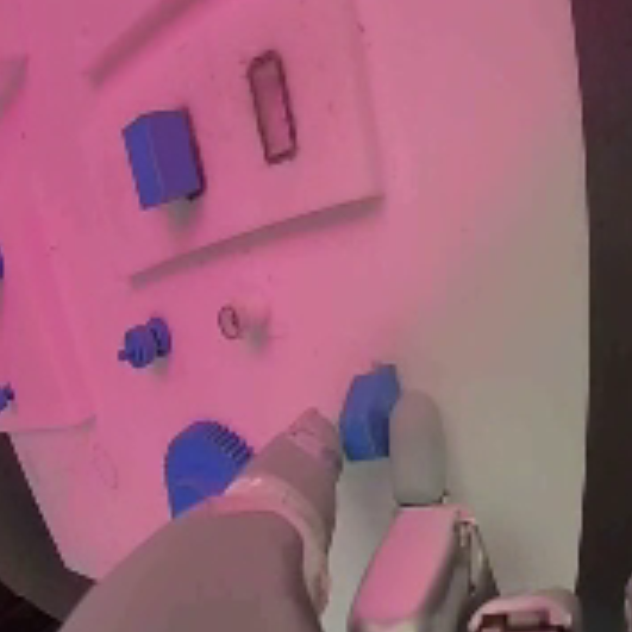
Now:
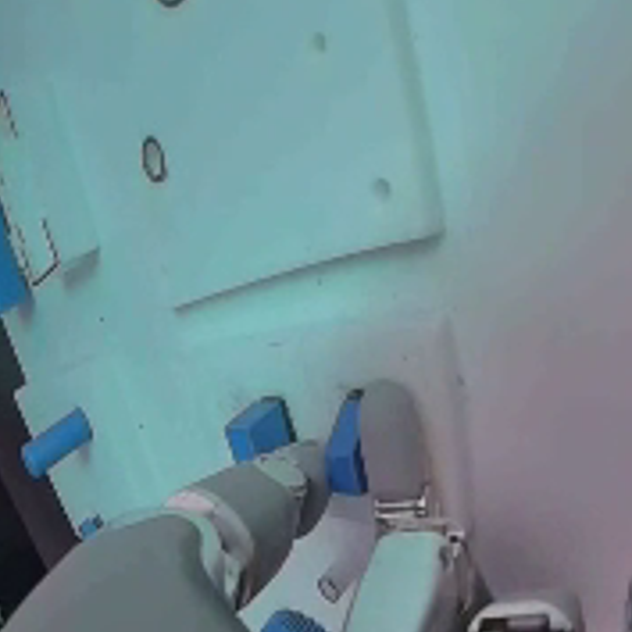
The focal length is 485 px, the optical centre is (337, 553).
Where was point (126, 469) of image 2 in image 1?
[36, 307]
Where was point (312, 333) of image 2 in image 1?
[220, 36]
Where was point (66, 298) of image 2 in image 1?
out of view
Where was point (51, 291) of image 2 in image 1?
out of view
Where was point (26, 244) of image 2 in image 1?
out of view
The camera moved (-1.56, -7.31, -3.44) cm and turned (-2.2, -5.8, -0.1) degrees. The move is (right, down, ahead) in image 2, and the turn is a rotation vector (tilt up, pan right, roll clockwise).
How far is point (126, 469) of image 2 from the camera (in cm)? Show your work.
Match in image 1: (36, 307)
Lens distortion: too large to triangulate
Estimated depth ≈ 26.0 cm
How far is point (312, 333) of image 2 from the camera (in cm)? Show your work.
Match in image 1: (220, 36)
Lens distortion: too large to triangulate
Estimated depth ≈ 14.2 cm
